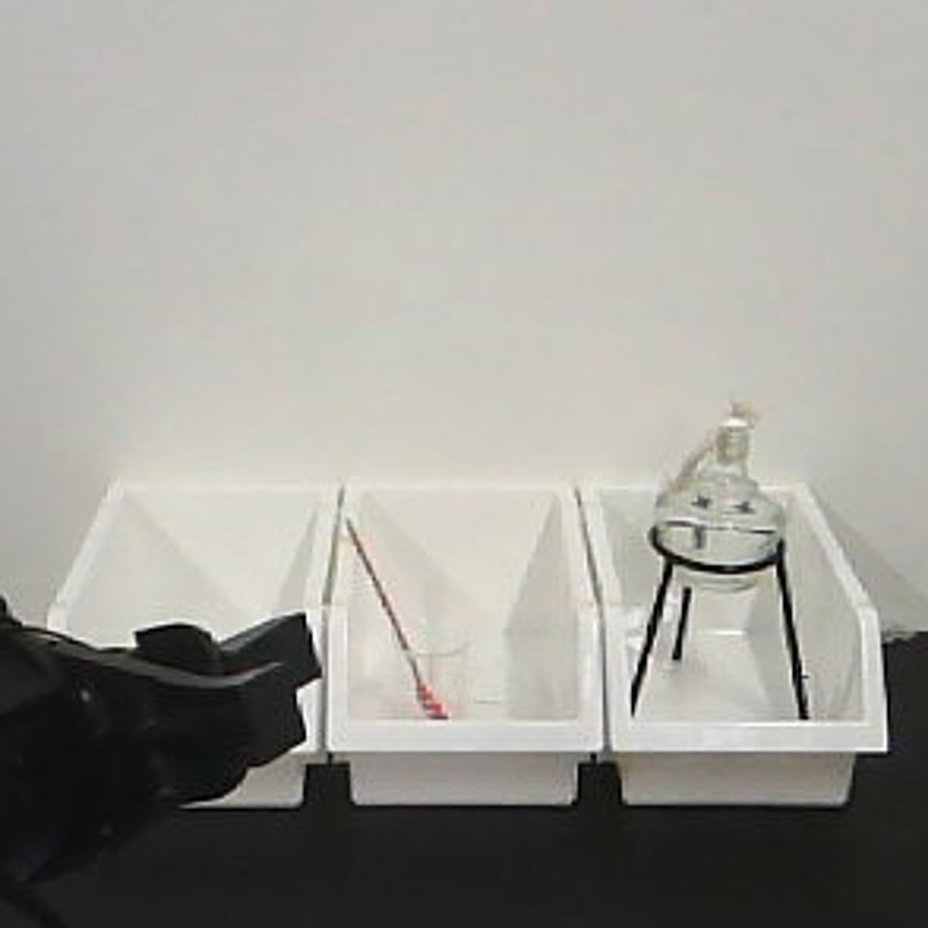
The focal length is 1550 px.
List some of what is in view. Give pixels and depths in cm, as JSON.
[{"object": "glass alcohol lamp", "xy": [721, 528], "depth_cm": 94.3}, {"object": "small glass beaker in bin", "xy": [440, 680], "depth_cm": 99.3}]
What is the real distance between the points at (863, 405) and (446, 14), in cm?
36.5
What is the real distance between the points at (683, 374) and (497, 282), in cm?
13.6
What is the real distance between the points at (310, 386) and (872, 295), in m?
0.365
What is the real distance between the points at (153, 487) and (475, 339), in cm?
23.7
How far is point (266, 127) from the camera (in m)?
0.947
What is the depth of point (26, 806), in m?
0.361
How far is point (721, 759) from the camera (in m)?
0.868
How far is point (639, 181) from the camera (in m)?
0.962
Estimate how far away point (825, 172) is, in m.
0.957
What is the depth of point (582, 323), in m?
0.998
